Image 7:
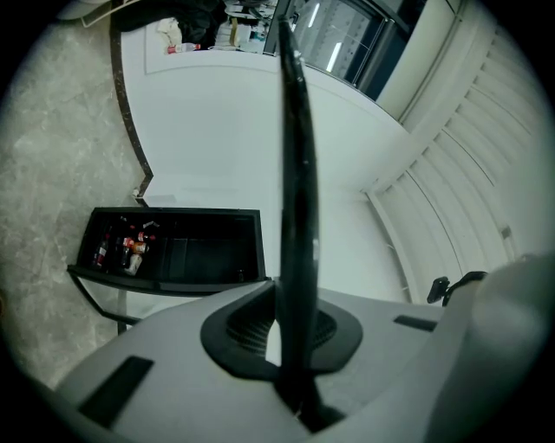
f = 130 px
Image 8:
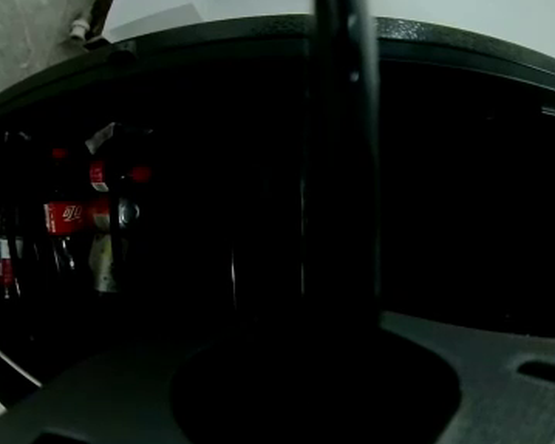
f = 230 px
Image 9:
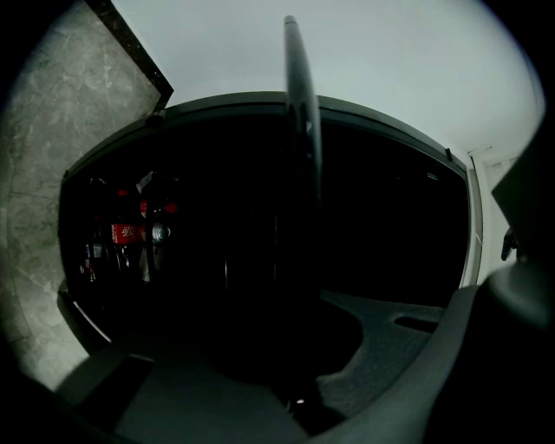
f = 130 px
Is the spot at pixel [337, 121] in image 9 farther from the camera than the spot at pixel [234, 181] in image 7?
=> No
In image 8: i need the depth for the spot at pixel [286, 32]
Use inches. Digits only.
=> 4.7
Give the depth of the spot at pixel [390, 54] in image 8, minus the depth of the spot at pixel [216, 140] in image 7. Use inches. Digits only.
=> -28.8
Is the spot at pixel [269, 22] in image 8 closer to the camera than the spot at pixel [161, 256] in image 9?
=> Yes
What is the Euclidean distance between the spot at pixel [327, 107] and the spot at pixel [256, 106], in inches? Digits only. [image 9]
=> 2.5
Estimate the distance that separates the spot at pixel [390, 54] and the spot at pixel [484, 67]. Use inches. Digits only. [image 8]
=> 3.0
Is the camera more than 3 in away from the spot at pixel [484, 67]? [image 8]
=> Yes
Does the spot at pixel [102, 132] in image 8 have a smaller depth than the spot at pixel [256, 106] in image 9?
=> No
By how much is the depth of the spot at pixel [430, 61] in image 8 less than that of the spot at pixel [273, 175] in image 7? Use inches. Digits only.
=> 43.8
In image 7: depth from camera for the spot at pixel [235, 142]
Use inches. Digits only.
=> 35.2
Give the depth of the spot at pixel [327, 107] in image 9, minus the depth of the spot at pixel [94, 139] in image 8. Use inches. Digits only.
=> -5.8
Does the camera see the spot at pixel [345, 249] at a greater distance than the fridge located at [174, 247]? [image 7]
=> Yes
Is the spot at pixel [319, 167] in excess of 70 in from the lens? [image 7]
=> No
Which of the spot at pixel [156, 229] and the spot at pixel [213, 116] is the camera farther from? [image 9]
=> spot at pixel [156, 229]
